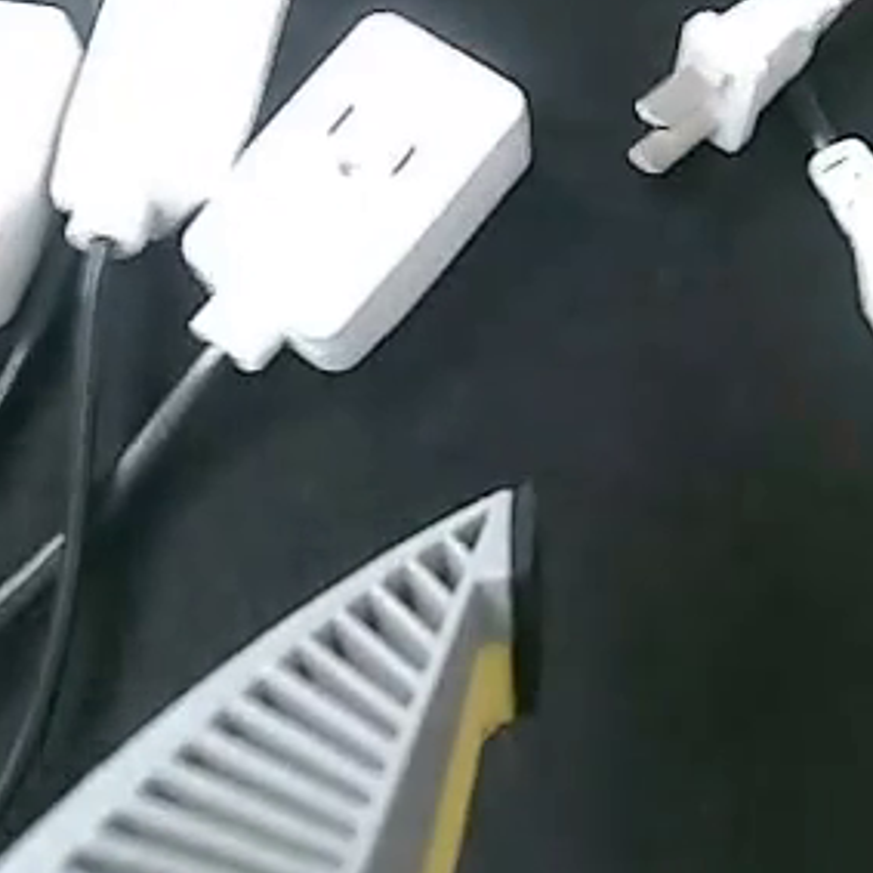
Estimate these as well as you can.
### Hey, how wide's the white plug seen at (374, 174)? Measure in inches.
1.3 in or so.

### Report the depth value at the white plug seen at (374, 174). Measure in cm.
Maybe 20.6 cm.

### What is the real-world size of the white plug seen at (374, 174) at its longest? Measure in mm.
Around 57 mm long.

